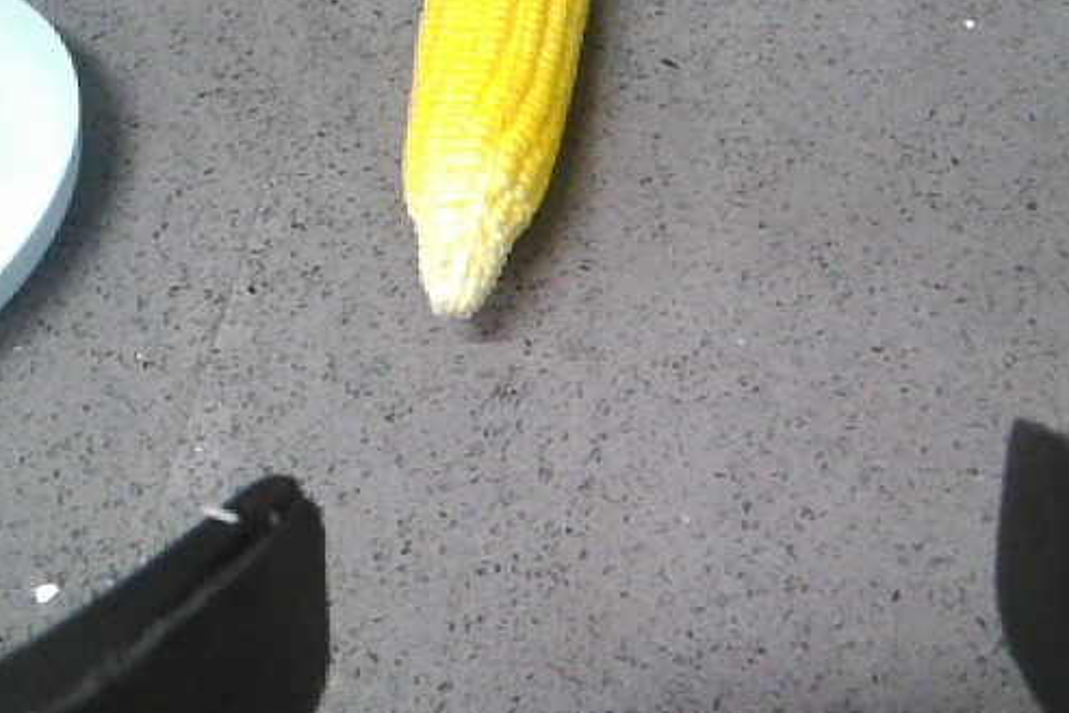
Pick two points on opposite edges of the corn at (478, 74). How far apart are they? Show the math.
Actual size ~ 4.6 cm
Edges: (416, 62), (572, 92)
Size in pixels = sqrt((572 - 416)**2 + (92 - 62)**2) = 159 px
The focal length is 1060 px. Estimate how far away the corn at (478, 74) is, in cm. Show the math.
Depth = focal length * actual size / size in pixels = 1060 * 4.6 / 159 = 30.7 cm
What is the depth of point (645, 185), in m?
0.333
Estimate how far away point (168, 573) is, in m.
0.091
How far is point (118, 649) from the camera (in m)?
0.080
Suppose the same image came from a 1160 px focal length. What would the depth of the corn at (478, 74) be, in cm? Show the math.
Depth = focal length * actual size / size in pixels = 1160 * 4.6 / 159 = 33.6 cm
